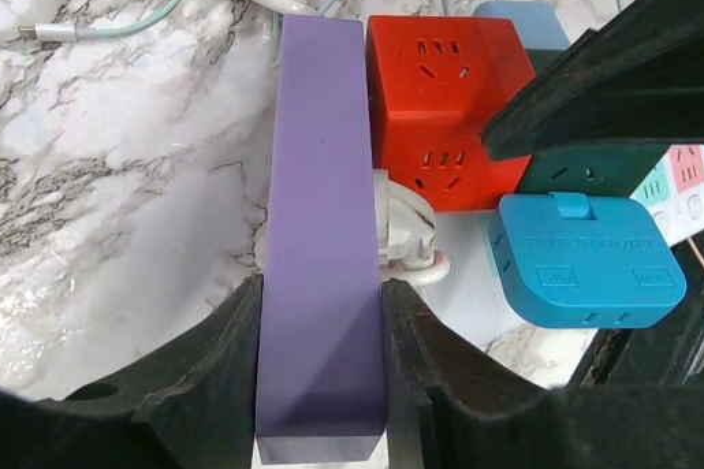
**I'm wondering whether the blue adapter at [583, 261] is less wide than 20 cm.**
Yes

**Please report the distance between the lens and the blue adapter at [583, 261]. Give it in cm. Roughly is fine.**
19 cm

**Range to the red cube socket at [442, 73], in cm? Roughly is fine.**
19 cm

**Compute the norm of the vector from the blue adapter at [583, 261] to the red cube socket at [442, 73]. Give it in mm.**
85 mm

